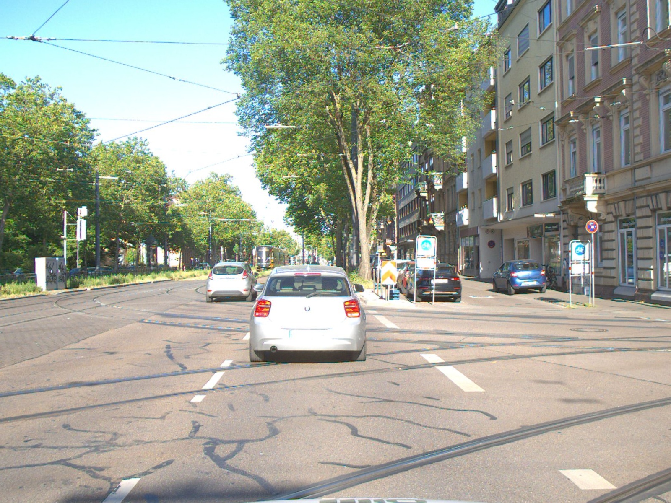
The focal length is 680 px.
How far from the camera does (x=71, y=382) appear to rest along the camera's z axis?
8.57 meters

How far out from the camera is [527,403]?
7174mm

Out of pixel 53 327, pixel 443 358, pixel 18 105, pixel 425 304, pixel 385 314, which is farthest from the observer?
pixel 18 105

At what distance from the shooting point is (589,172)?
95.9 ft

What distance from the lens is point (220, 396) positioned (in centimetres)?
758

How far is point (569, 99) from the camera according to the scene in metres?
31.2

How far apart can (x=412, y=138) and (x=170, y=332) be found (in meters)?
26.1

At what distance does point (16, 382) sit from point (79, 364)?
1.51 metres

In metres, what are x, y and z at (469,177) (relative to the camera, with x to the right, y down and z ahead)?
(10.59, -5.55, 53.65)

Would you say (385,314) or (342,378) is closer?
(342,378)

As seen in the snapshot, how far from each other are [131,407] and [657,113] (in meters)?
21.4

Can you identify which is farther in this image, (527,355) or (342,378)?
(527,355)

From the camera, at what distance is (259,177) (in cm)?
6451

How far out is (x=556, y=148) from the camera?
33322 millimetres

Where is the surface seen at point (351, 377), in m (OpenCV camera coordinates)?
(0.21, 1.55, 8.72)

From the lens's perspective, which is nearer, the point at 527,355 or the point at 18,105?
the point at 527,355

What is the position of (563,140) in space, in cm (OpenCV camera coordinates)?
(1085, -503, 3210)

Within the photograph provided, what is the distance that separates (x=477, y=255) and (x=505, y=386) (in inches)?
1950

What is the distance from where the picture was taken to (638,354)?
1067cm

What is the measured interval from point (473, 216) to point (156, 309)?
35.4m

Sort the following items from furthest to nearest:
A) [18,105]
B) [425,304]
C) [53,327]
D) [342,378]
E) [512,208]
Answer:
[18,105], [512,208], [425,304], [53,327], [342,378]

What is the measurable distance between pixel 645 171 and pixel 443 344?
15.2 meters

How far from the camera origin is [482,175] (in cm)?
4914
